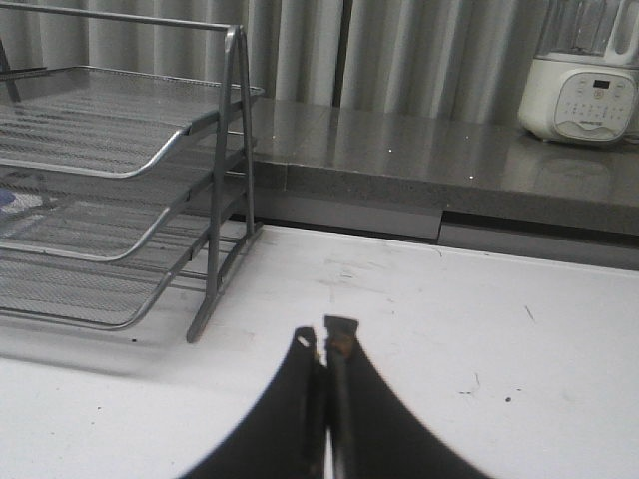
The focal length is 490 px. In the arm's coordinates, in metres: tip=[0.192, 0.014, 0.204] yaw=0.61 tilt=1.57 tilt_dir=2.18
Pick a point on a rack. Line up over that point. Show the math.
Rack: at (99, 170)
Spot straight below the gripper: below the image
Error right in the image ≈ -0.162 m
Error up in the image ≈ 0.260 m
Image right, in the arm's axes = (cos(yaw), sin(yaw)) = (cos(0.61), sin(0.61)) = (0.820, 0.573)
Image up, in the arm's axes = (-sin(yaw), cos(yaw)) = (-0.573, 0.820)
Move = error right × image right + error up × image up = -0.162 × (0.820, 0.573) + 0.260 × (-0.573, 0.820) = (-0.282, 0.120) m
New position = tip + move = (0.192, 0.014) + (-0.282, 0.120) = (-0.090, 0.134) m
Distance to move = √((-0.282)² + 0.120²) = 0.306 m
Lined up to begin with (within 0.02 m)? 0.306 ≥ 0.02, so no
